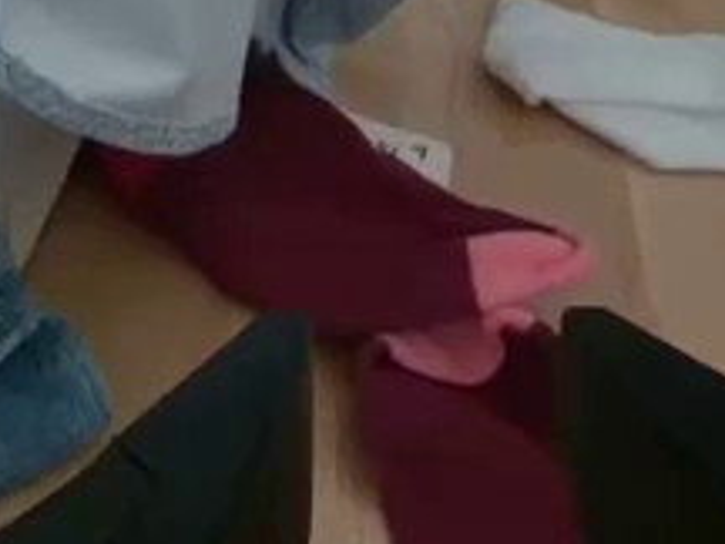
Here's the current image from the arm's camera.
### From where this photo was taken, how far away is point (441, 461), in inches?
11.2 in

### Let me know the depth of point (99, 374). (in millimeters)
271 mm

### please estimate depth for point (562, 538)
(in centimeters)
27.5 cm

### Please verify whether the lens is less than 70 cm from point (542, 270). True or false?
True

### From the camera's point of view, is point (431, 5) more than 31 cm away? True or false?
True

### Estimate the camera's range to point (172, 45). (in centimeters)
22.4 cm

